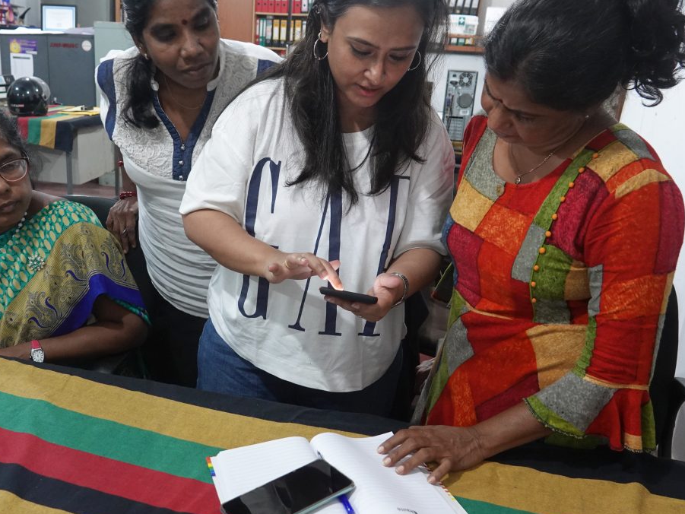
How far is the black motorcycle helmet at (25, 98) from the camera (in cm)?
386.5
